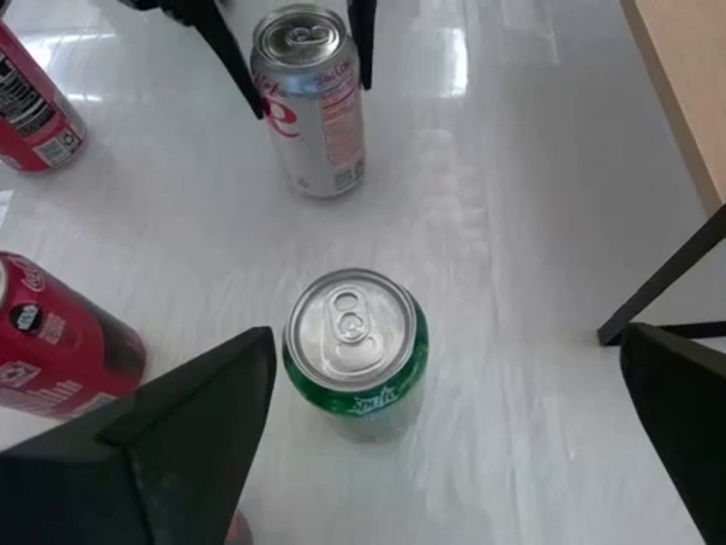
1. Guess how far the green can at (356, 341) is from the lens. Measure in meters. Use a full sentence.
From the viewpoint of this photo, the green can at (356, 341) is 0.204 meters away.
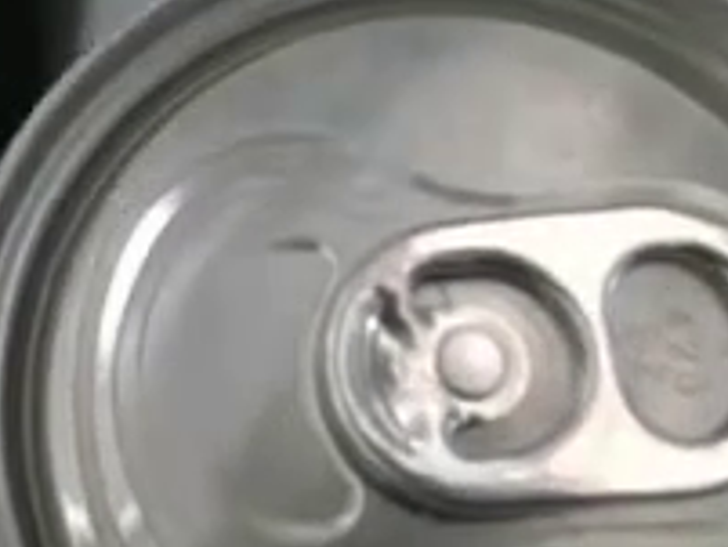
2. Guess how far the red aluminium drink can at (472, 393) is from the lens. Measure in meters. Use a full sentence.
From the viewpoint of this photo, the red aluminium drink can at (472, 393) is 0.063 meters away.
